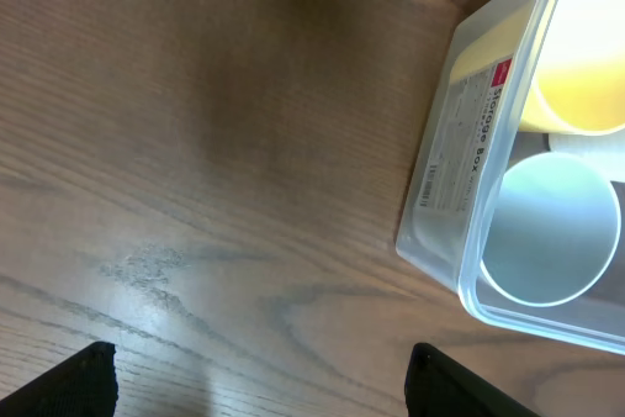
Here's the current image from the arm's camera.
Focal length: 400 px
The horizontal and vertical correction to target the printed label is 11 cm to the right and 2 cm up.
